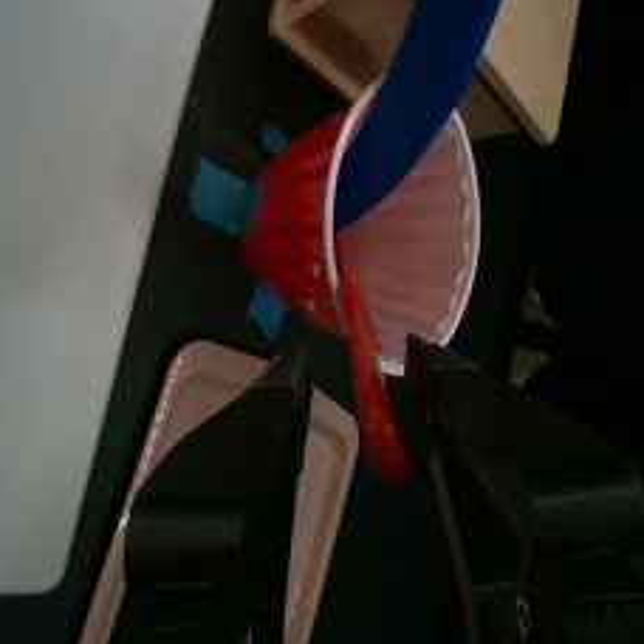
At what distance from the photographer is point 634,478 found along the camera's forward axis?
71 mm

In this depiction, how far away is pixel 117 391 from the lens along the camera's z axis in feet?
0.710

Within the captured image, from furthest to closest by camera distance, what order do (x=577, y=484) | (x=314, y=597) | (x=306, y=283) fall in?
(x=314, y=597)
(x=306, y=283)
(x=577, y=484)

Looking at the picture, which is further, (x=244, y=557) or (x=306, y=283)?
(x=306, y=283)

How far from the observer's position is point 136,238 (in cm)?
21.5

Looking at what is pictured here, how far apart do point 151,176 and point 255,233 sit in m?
0.054

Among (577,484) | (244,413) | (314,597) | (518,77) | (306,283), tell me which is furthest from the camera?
(314,597)

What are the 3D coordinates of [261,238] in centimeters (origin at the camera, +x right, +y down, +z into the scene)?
(-3.0, -3.1, 21.9)

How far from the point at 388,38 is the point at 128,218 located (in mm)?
148

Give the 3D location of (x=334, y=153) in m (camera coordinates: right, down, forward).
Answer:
(0.005, -0.045, 0.158)

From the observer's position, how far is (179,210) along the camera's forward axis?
0.228 m

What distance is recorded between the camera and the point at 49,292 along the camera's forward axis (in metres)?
0.194

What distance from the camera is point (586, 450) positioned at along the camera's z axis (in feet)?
0.251

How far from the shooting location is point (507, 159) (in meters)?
0.425

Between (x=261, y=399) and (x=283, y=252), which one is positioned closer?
(x=261, y=399)

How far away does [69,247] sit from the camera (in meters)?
0.198

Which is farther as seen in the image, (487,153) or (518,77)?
(487,153)

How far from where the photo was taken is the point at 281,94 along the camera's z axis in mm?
260

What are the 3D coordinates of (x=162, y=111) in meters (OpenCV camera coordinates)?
(-0.078, -0.078, 0.218)

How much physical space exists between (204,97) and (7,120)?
0.287ft

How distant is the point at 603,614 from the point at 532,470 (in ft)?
0.059

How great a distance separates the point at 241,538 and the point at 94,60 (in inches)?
7.55

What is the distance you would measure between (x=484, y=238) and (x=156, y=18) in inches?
12.07
